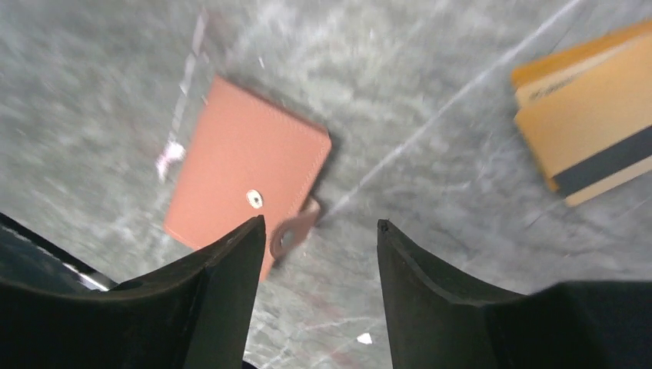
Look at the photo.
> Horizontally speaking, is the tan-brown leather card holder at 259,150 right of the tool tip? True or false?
False.
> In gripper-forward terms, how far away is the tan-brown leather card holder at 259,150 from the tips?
Around 5.2 cm.
